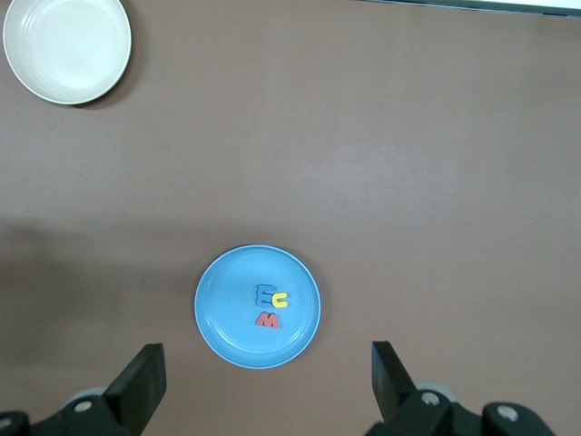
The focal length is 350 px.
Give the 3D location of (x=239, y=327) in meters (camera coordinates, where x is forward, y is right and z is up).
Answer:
(0.567, -0.086, -0.175)

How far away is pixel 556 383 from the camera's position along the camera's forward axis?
56.5 cm

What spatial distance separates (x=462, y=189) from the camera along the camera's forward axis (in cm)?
55.6

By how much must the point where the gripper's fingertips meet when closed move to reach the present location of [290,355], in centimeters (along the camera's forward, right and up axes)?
(39.0, 0.8, -15.5)

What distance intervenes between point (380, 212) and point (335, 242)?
0.287 ft

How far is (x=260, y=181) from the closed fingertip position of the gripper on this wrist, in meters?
0.420

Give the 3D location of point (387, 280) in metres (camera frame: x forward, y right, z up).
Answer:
(0.566, 0.152, -0.098)

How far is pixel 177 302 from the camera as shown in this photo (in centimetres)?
57.6

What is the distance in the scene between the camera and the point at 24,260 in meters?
0.579

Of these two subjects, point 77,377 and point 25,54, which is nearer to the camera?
point 25,54

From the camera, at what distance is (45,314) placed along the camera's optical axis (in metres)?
0.583

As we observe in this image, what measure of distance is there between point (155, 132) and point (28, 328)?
0.394 m

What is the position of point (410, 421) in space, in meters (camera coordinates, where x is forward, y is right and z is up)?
(0.093, 0.032, -0.054)

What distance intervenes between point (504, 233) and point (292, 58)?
17.20 inches

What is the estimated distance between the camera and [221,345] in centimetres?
56.1

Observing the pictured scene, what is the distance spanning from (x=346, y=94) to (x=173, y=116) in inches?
10.92

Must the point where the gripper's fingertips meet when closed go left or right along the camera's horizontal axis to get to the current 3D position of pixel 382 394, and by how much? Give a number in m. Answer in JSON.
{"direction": "right", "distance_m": 0.045}

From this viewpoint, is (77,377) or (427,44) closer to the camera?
(427,44)

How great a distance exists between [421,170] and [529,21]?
28.3cm

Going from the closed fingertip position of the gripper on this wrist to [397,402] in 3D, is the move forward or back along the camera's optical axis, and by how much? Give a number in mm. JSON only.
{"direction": "back", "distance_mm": 50}

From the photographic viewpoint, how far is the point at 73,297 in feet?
1.903

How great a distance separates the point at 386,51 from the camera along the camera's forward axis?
0.549 meters

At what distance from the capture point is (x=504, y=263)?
21.99 inches

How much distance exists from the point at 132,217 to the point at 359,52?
44.9 cm
